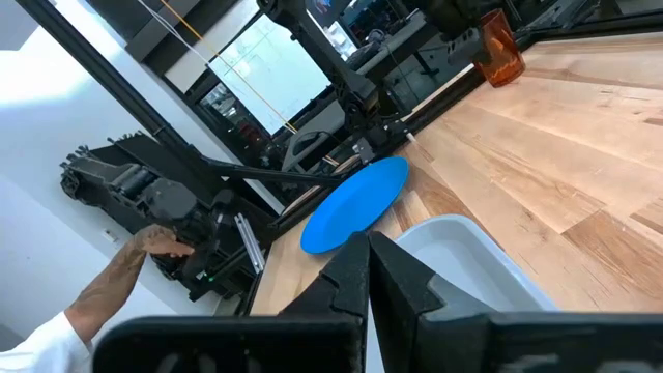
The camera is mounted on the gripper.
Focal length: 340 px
**Question:** what is distance of the spot at pixel (205, 107) to the camera
[1] 40 inches [2] 24 inches [3] 109 inches [4] 66 inches
**Answer:** 3

**Question:** Please report the distance between the lens and the spot at pixel (322, 65).
[1] 124 inches [2] 58 inches [3] 27 inches
**Answer:** 3

**Question:** Is distance camera to the spot at pixel (591, 165) smaller than 30 inches?
[1] Yes [2] No
**Answer:** 1

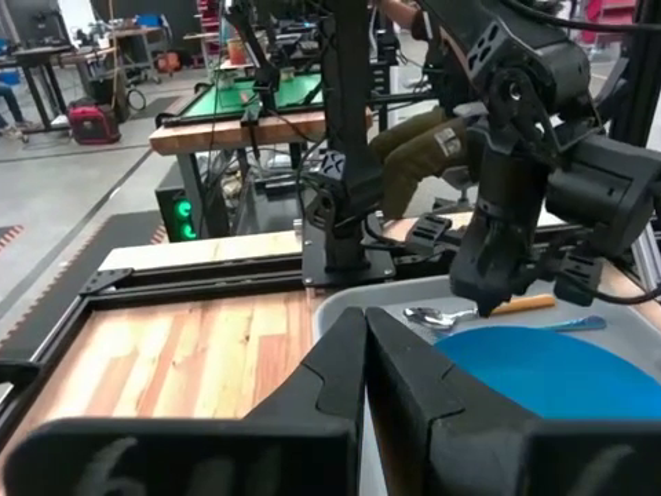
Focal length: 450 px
**Question:** what is distance of the spot at pixel (127, 380) to the camera
[1] 31 inches [2] 20 inches
**Answer:** 2

**Question:** Please report the distance between the lens and the spot at pixel (53, 324).
[1] 318 inches [2] 160 inches [3] 81 inches [4] 632 inches
**Answer:** 3

**Question:** Is distance camera to the spot at pixel (132, 175) smaller than 300 inches?
[1] Yes [2] No
**Answer:** 1

